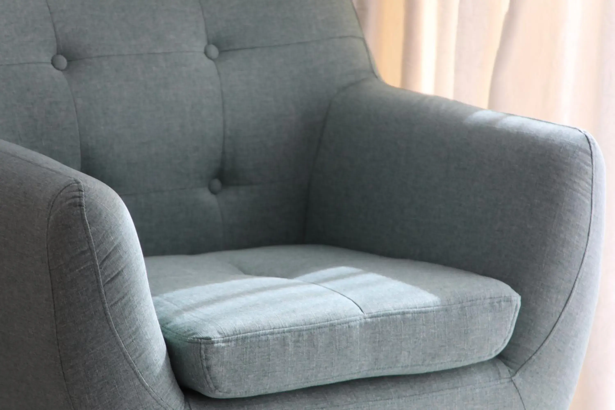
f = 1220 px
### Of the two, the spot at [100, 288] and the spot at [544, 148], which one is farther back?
the spot at [544, 148]

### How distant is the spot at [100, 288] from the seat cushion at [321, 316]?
about 0.31 m

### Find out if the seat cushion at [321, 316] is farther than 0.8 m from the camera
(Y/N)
Y

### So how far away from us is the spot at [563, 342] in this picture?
about 1.84 m

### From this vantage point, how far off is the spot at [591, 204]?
about 1.83 m

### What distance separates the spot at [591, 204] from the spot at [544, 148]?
about 0.11 m

